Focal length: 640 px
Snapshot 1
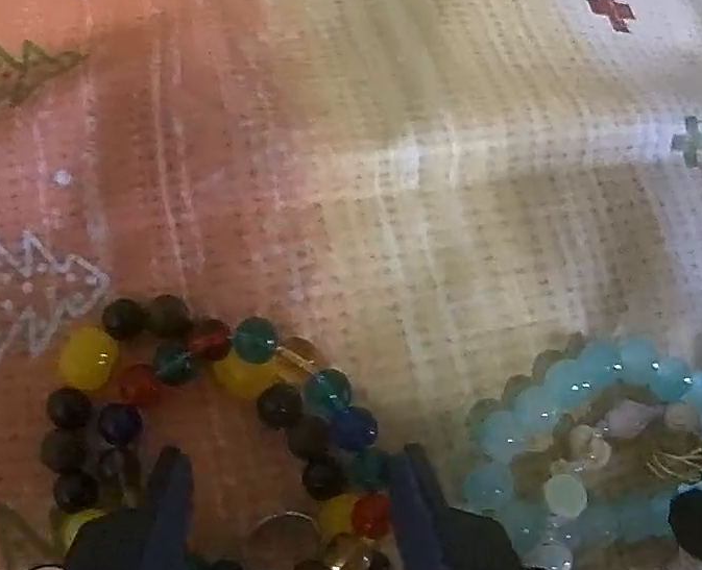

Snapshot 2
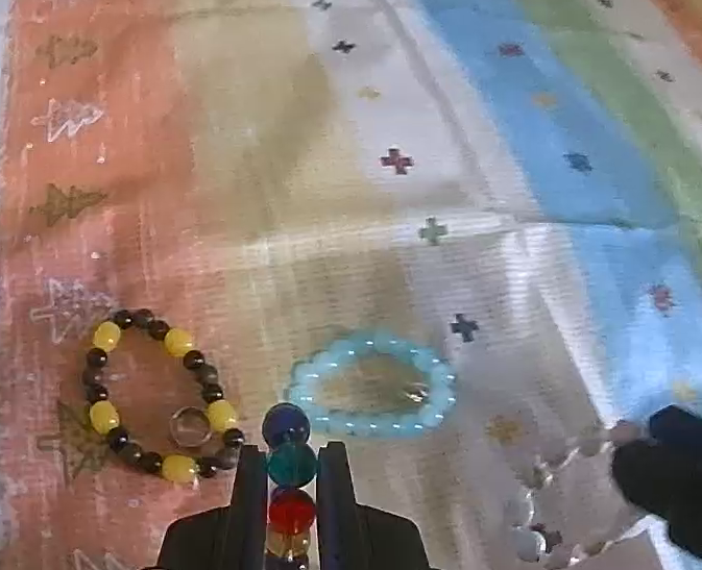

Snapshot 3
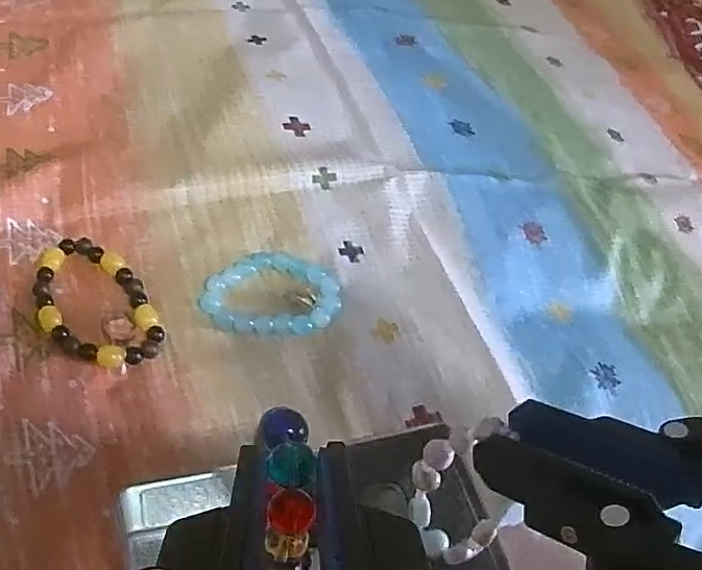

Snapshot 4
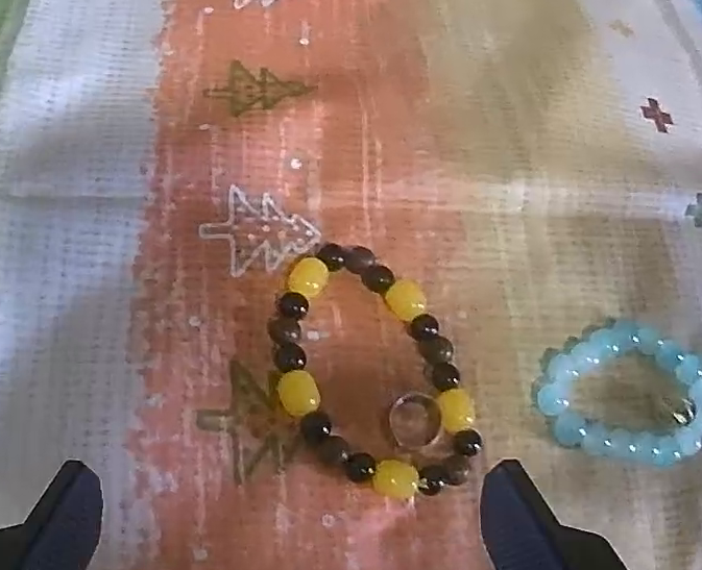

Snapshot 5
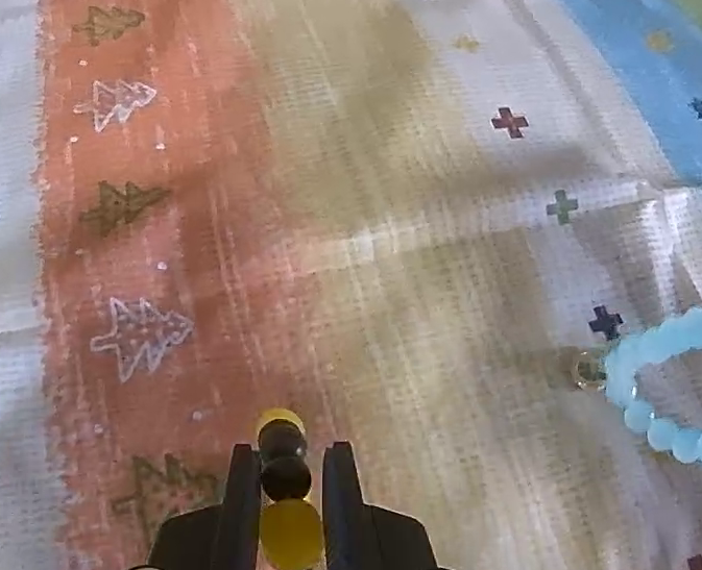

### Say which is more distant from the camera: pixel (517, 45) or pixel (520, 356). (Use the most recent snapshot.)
pixel (517, 45)

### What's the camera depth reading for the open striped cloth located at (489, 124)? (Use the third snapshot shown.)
0.518 m

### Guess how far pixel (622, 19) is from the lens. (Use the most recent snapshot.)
0.373 m

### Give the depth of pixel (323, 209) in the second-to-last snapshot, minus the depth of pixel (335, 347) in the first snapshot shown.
0.087 m

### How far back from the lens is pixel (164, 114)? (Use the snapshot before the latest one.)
0.234 m

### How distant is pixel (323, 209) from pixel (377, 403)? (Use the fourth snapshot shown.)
0.073 m

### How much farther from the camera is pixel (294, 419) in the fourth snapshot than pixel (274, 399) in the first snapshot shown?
0.062 m

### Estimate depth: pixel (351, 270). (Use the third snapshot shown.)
0.386 m

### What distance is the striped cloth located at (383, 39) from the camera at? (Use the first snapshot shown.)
0.173 m

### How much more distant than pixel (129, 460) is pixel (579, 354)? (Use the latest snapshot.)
0.034 m

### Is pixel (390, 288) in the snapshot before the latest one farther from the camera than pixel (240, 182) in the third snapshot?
no

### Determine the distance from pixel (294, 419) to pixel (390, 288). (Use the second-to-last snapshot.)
0.057 m

